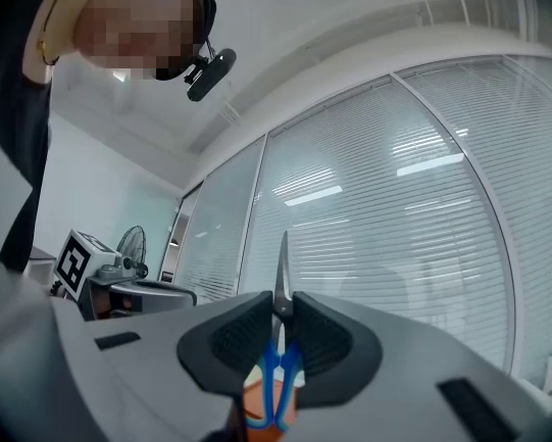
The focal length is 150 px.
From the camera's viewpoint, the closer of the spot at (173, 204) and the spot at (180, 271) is the spot at (180, 271).
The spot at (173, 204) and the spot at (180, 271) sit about 1.36 m from each other.
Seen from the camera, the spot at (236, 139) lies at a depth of 1.64 m.
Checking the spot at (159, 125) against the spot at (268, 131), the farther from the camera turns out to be the spot at (159, 125).
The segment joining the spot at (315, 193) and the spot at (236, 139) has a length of 1.41 m.
